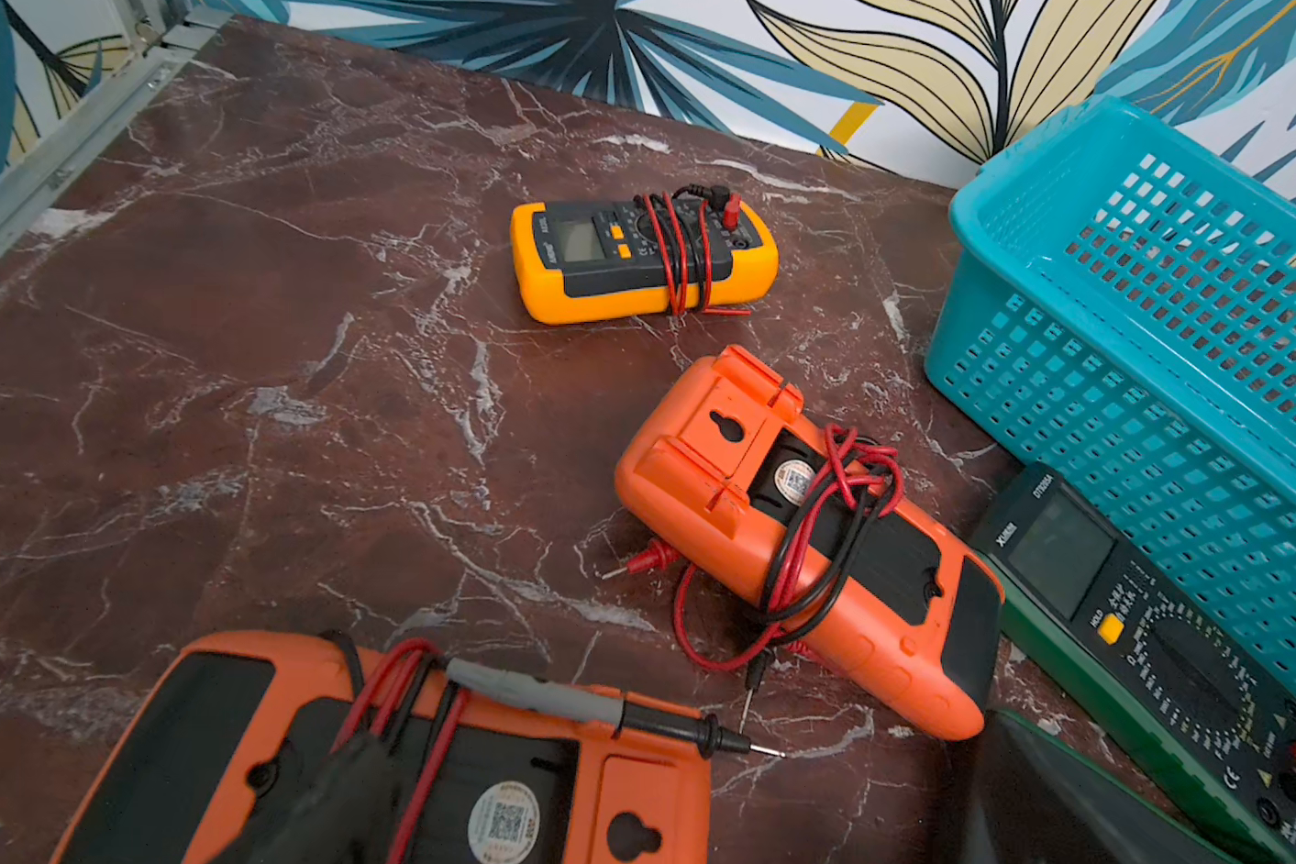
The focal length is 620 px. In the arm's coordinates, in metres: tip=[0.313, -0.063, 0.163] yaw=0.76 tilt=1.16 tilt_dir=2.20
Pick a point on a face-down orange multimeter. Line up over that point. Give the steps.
Face-down orange multimeter: pixel (641, 832)
Going straight down, the gripper lands at: (584, 837)
Error right in the picture: about 0.018 m
Error up in the picture: about 0.002 m
Picture right, in the arm's axes = (cos(yaw), sin(yaw)) = (cos(0.76), sin(0.76)) = (0.725, 0.689)
Picture up, in the arm's axes = (-sin(yaw), cos(yaw)) = (-0.689, 0.725)
Move = error right * picture right + error up * picture up = 0.018 * (0.725, 0.689) + 0.002 * (-0.689, 0.725) = (0.012, 0.014) m
Target = tip + move = (0.313, -0.063) + (0.012, 0.014) = (0.325, -0.049) m
Length of the move = sqrt(0.012^2 + 0.014^2) = 0.018 m
Lined up to begin with (within 0.02 m)? 0.018 < 0.02, so yes
